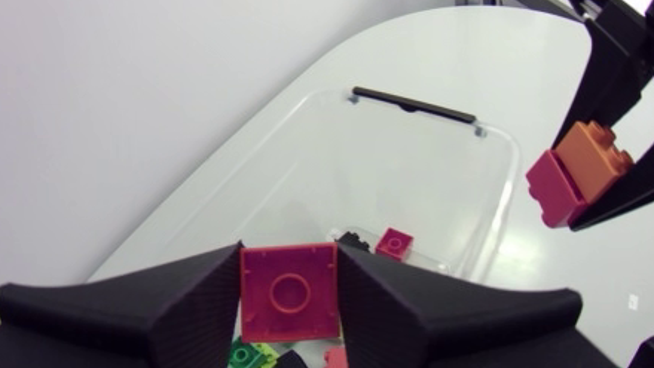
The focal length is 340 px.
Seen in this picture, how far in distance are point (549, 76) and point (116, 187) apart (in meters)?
0.77

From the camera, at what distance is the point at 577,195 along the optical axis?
12.1cm

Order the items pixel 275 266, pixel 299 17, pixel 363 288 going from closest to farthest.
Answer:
1. pixel 363 288
2. pixel 275 266
3. pixel 299 17

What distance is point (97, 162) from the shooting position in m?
0.39

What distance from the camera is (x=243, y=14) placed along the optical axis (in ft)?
1.65

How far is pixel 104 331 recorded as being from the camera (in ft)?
0.12

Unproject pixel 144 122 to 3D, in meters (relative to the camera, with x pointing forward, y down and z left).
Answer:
(0.430, -0.088, 0.262)

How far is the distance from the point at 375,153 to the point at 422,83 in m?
0.32

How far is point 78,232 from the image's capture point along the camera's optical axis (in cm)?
38.6

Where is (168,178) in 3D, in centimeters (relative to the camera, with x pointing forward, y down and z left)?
(49.9, -0.6, 25.3)

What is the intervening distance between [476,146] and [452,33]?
55.7 cm

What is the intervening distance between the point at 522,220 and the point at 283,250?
36.4 centimetres

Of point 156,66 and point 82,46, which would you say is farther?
point 156,66

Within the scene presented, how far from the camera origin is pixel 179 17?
0.41 metres

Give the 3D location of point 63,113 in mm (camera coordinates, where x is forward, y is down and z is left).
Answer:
(321, -85, 329)

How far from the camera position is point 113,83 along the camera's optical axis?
1.209 feet

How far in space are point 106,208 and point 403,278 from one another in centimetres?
48.7

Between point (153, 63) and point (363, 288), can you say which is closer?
point (363, 288)

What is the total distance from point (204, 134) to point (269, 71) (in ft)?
0.59

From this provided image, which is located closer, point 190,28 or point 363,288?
point 363,288

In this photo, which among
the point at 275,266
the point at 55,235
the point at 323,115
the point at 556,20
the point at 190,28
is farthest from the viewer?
the point at 556,20

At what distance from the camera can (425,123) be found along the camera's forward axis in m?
0.25

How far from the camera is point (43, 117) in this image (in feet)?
0.98
